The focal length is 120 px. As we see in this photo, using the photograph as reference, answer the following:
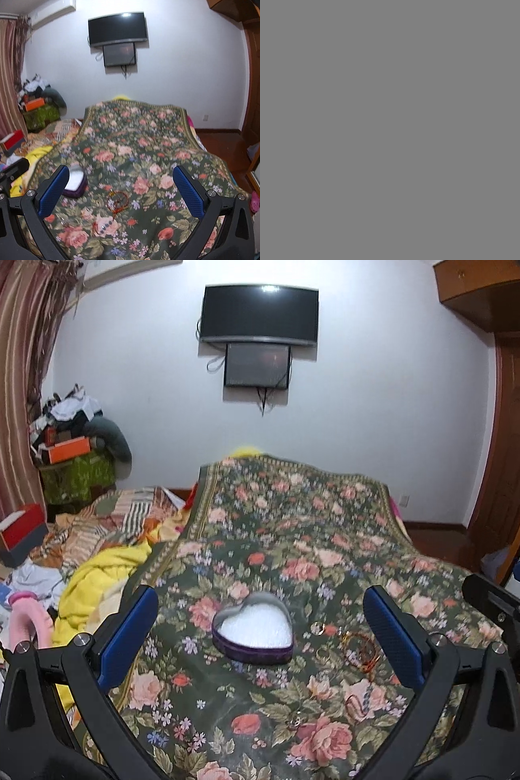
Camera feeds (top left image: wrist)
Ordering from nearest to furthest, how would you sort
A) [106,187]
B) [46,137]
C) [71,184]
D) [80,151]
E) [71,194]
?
[71,194] < [71,184] < [106,187] < [80,151] < [46,137]

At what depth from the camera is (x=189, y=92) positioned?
1501mm

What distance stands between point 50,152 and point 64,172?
18.15 inches

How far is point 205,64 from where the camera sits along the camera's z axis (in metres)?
1.293

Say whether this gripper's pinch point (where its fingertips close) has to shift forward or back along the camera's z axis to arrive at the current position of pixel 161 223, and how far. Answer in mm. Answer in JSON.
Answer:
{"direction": "forward", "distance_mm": 53}

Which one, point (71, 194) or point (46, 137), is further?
point (46, 137)

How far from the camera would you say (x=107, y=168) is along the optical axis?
1.152 ft

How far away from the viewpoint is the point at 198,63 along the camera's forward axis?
1.306m

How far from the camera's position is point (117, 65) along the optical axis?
1374mm

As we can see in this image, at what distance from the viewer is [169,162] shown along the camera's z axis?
1.183ft

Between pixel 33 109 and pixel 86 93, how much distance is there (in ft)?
2.612

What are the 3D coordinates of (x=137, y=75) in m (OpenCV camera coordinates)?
(0.105, -0.692, 1.475)

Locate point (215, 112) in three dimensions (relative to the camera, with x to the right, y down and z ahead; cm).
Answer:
(133.6, -27.4, 157.5)

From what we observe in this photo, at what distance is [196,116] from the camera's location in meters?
1.638

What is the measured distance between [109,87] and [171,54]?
94.6 cm

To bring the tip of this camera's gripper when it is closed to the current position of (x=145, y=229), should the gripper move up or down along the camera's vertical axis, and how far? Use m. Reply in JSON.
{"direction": "down", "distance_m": 0.157}

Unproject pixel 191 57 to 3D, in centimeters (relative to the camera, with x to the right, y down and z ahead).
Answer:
(83.0, -95.9, 128.0)

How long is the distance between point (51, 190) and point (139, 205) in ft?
0.800

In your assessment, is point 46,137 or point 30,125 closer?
point 46,137

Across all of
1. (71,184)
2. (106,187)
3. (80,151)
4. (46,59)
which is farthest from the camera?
(46,59)

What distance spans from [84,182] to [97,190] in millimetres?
42

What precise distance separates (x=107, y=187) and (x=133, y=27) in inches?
64.57

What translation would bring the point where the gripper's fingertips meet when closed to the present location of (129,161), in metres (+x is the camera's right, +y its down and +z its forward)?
(0.009, 0.057, 0.245)

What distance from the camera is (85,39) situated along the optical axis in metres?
1.274

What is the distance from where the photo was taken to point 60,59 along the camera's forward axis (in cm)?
139.1

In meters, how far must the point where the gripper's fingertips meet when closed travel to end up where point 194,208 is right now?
0.086

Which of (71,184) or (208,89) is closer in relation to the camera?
(71,184)
